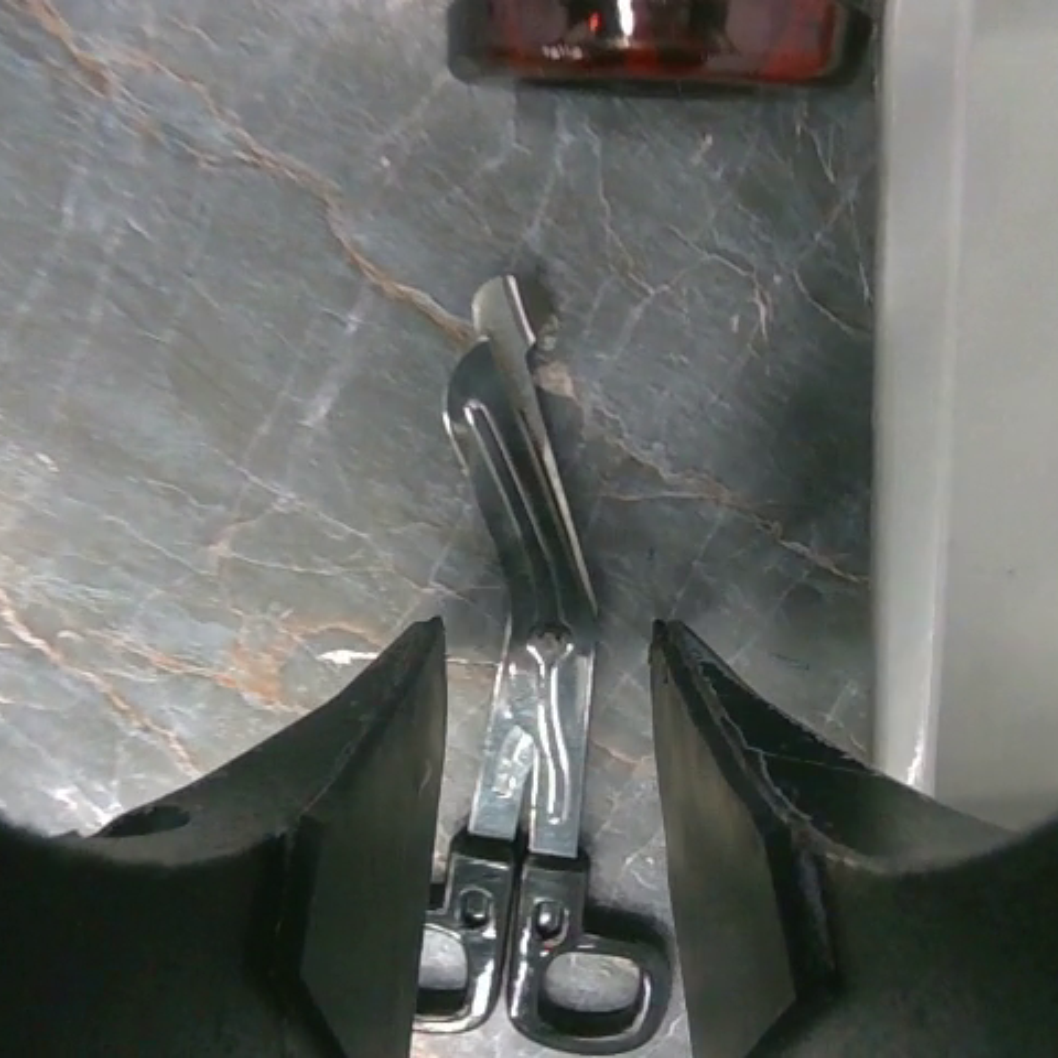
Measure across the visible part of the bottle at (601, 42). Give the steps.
Real size ~ 4.2 cm
Edges: (450, 42), (865, 42)
Apparent size = 865 - 450 = 415 px
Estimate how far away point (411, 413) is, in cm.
14.5
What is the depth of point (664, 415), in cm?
14.2
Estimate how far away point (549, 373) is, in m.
0.141
